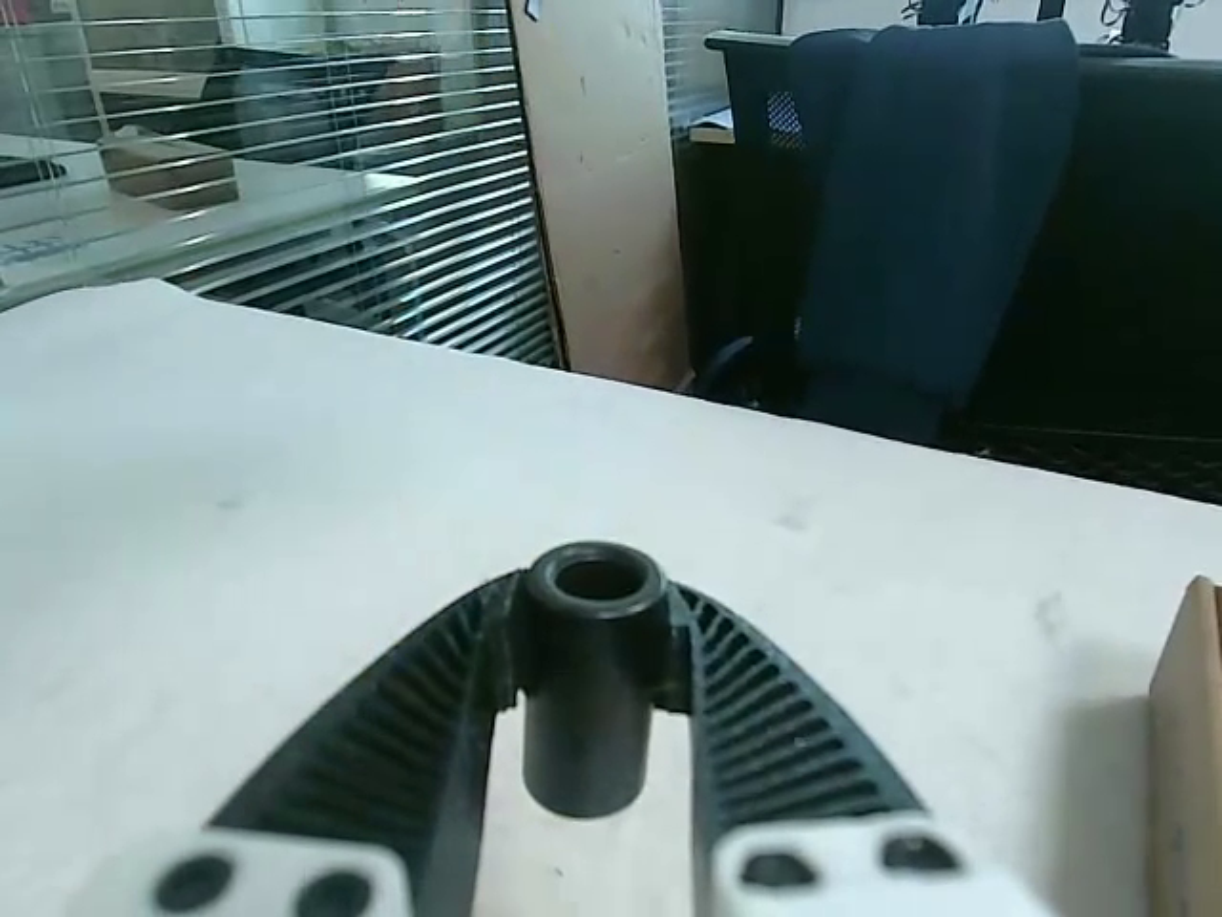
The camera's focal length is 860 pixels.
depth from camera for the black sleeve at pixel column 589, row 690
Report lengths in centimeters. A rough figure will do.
12 cm or so.
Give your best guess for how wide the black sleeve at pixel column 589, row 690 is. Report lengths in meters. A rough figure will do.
Looks like 0.02 m.
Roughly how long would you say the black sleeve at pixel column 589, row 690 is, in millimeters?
Around 43 mm, longest side.
